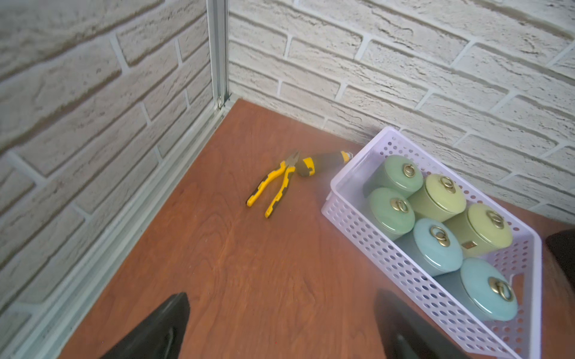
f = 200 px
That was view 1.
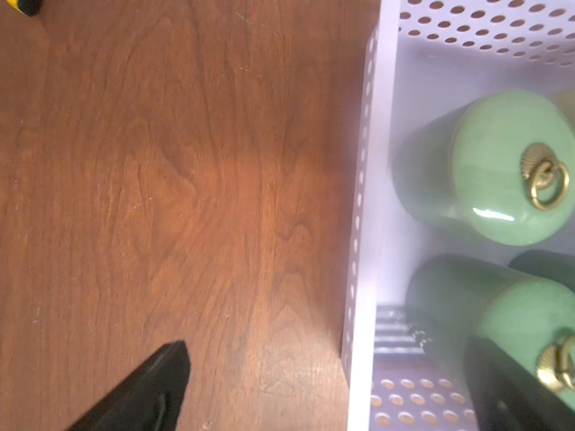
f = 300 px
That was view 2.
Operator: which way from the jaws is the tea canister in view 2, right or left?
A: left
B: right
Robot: B
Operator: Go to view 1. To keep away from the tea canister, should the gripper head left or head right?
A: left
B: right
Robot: A
